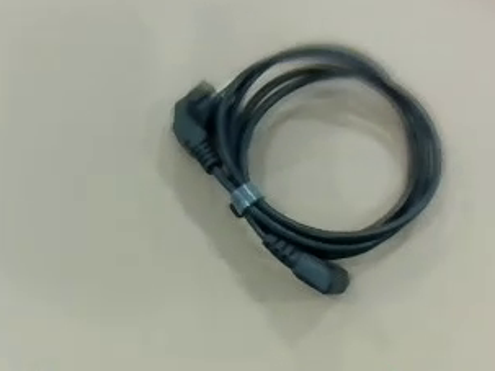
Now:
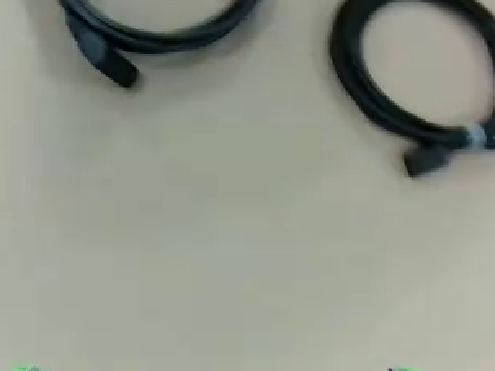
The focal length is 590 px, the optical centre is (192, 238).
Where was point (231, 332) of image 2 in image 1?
[132, 86]
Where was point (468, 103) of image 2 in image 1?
out of view
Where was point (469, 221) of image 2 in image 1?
out of view
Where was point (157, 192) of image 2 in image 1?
[55, 9]
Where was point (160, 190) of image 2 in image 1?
[58, 8]
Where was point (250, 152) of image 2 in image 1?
out of view
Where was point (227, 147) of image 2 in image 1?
out of view
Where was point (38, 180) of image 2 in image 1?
out of view
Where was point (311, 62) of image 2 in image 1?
out of view
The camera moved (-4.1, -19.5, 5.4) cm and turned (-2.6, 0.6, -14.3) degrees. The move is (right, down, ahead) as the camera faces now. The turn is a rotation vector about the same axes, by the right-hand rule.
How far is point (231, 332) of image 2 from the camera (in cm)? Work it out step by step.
In image 1: (132, 86)
Lens distortion: small
Without the rotation = (132, 86) rotated by (2.6, -0.6, 14.3) degrees = (168, 46)
Shift in y = 46 − 332 = -286 px
Pixels from centre = 46 − 238 = -192 px
Depth = (focal length × move down − pixels from centre × move ahead) / shift = (590 × (-19.5) − (-192) × 5.4) / (-286) = (-11505 − (-1036.8)) / (-286) = -10468.2 / (-286) = 36.6 cm
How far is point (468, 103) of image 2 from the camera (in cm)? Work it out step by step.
In image 1: out of view, so can't triangulate
Depth ≈ 39.7 cm
